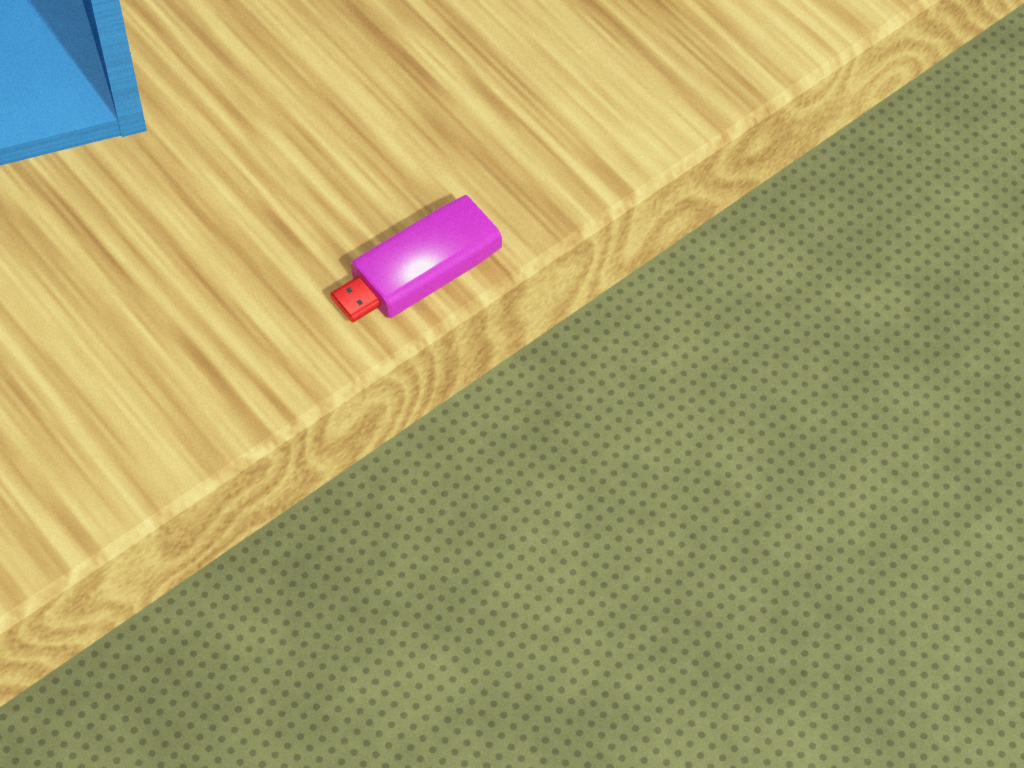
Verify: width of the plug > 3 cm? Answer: no
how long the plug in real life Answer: In the real world, the longest dimension of the plug is about 3.6 cm.
